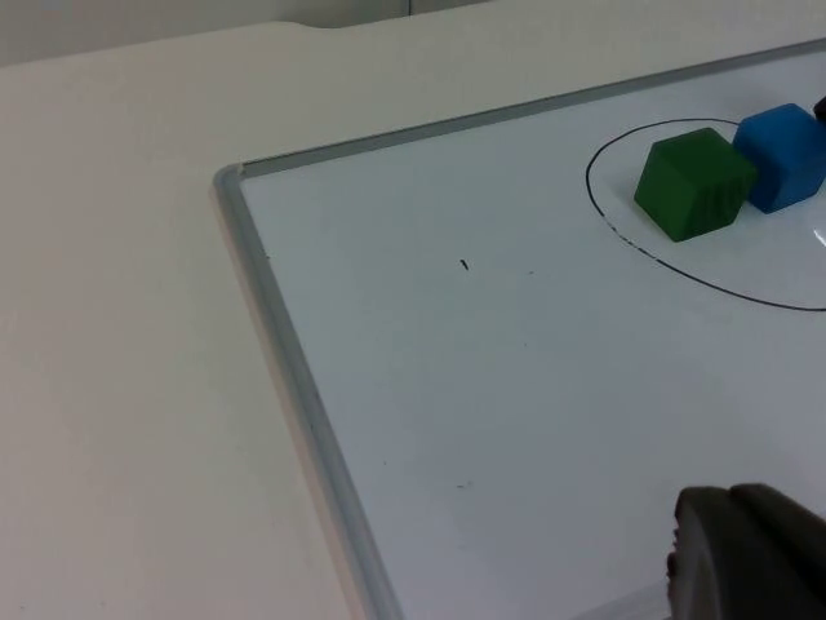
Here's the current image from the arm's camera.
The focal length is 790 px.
Which way the blue cube at pixel (781,141) moves to reach the whiteboard at pixel (520,367), left or right in the image: left.
With respect to the green cube at pixel (695,184), the whiteboard at pixel (520,367) is positioned to the left in the frame.
In image terms, the vertical direction the blue cube at pixel (781,141) must move to reach the whiteboard at pixel (520,367) is down.
The vertical direction in the picture that takes the green cube at pixel (695,184) to the whiteboard at pixel (520,367) is down.
